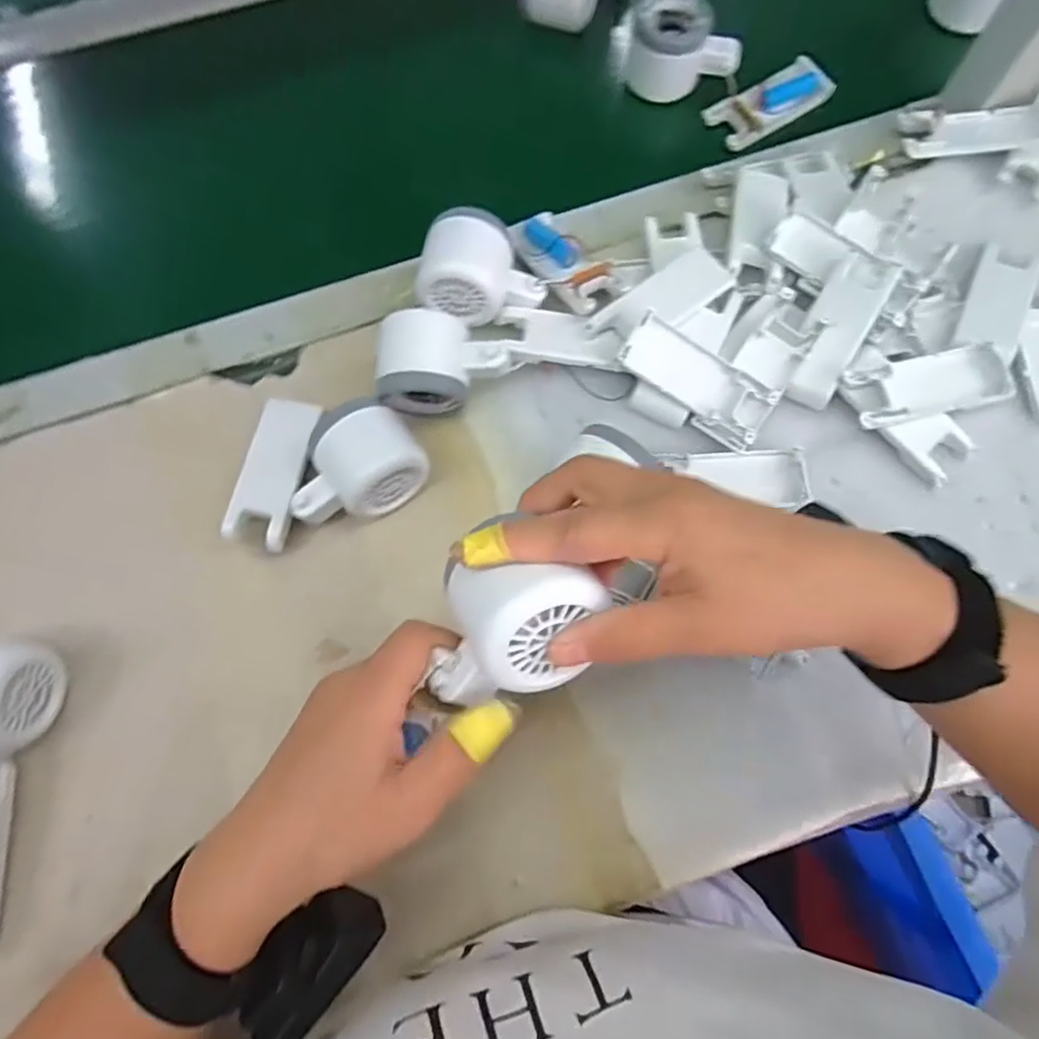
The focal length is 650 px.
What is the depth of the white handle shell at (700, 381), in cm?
42.4
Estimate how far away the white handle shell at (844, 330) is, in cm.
43.2
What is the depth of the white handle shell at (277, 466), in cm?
42.7
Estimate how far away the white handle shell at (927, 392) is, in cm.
42.7
